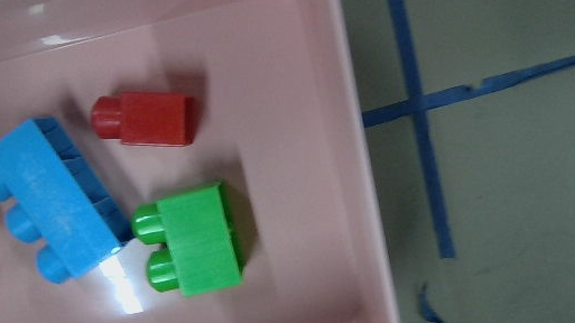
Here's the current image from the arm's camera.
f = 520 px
Actual length of the red block, please. Answer in centimeters. Just the number. 6.1
Determine whether the red block is narrower than 1.5 centimeters. (yes/no) no
What depth does the camera see the box at in centimeters? Just the number. 32.7
Calculate the distance from the red block @ (x=137, y=118) to the box @ (x=226, y=19). Answer in centimeters. Just the number. 8.4
